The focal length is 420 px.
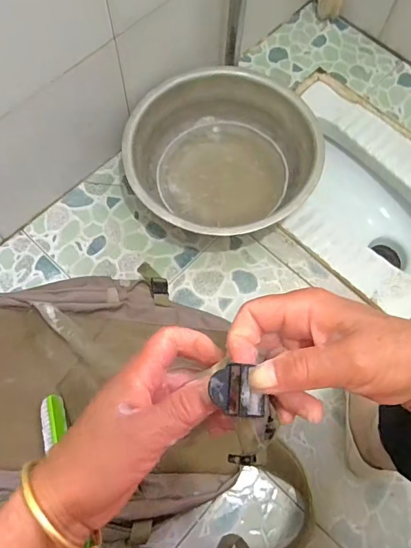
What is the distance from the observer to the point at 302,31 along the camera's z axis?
3.370 feet

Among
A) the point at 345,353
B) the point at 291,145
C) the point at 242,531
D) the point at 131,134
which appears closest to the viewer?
the point at 345,353

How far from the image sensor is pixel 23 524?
209mm

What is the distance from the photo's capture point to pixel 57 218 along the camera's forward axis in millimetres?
803

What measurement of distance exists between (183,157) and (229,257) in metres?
0.238

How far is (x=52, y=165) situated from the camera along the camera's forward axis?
29.32 inches

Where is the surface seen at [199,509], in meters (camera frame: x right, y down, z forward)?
(-0.009, 0.361, 0.642)

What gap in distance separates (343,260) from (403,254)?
0.230 meters

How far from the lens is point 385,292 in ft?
2.588

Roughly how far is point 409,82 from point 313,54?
23.9 cm

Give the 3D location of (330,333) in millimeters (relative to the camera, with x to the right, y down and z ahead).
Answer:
(70, 33, 234)

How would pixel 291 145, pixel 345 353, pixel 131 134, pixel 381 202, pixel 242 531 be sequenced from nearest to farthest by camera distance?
pixel 345 353
pixel 242 531
pixel 131 134
pixel 291 145
pixel 381 202

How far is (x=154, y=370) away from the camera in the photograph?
0.821ft

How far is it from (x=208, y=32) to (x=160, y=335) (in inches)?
32.12

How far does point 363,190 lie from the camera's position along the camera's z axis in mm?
968

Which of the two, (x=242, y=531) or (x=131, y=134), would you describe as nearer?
(x=242, y=531)

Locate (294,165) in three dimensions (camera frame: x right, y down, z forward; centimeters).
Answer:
(17.9, -21.8, 84.1)

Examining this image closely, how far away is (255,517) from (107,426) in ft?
1.735

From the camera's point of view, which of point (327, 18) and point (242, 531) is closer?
point (242, 531)

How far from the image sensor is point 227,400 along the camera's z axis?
9.05 inches

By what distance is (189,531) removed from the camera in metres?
0.630

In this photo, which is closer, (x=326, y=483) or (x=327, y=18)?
(x=326, y=483)

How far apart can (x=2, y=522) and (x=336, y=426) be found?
0.578 m
